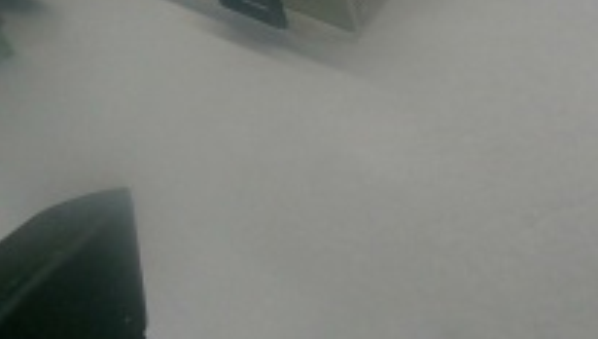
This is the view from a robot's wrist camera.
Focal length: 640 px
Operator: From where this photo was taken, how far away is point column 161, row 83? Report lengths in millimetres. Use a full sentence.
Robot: Point column 161, row 83 sits 230 millimetres from the camera.
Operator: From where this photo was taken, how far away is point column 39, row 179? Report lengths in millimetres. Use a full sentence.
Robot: Point column 39, row 179 sits 226 millimetres from the camera.
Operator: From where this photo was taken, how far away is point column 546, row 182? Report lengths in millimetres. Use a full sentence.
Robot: Point column 546, row 182 sits 175 millimetres from the camera.
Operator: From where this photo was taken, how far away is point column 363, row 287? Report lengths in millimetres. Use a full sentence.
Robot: Point column 363, row 287 sits 177 millimetres from the camera.
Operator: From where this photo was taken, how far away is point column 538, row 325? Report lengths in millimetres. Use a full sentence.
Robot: Point column 538, row 325 sits 159 millimetres from the camera.
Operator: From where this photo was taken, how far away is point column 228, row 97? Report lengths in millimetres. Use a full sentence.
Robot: Point column 228, row 97 sits 220 millimetres from the camera.
